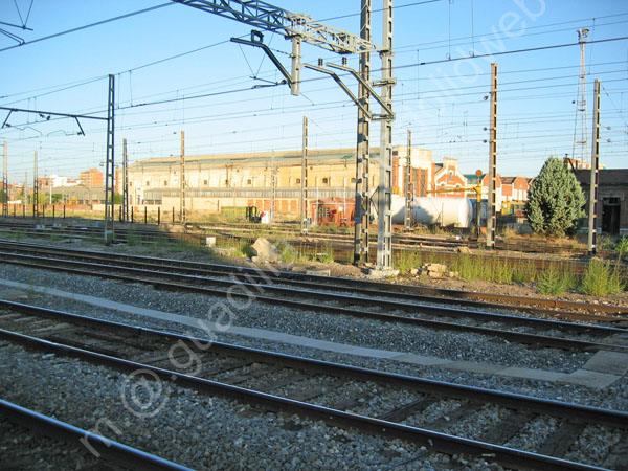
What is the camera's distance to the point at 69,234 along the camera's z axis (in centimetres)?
3148

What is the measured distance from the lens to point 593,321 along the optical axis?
1002 cm

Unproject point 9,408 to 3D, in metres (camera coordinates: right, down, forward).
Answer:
(-3.02, 1.72, 5.27)

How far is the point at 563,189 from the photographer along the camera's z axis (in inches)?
1190

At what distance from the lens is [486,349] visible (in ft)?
27.3

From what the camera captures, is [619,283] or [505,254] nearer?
[619,283]

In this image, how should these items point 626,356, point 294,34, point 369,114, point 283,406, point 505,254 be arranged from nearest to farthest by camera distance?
point 283,406 < point 626,356 < point 294,34 < point 369,114 < point 505,254

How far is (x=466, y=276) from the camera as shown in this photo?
51.0 ft

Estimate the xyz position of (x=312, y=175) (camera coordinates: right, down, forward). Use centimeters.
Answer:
(-21, -815, 7181)

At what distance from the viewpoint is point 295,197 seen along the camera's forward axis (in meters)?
68.1

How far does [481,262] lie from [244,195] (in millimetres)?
60458

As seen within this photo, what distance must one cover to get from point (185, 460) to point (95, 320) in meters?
5.60

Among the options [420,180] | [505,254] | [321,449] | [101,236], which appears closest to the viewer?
[321,449]

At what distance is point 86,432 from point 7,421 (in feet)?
3.76

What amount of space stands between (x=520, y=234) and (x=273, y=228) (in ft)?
53.8

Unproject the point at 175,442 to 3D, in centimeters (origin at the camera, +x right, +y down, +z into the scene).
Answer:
(-128, 191, 489)

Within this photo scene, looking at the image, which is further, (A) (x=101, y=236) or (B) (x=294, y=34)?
(A) (x=101, y=236)

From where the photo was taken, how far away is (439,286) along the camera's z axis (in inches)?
573

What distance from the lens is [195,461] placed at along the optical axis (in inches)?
179

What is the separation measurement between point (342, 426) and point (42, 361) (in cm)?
457

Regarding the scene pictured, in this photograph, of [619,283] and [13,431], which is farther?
[619,283]

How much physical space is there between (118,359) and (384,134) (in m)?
10.7

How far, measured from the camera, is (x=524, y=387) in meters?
6.65
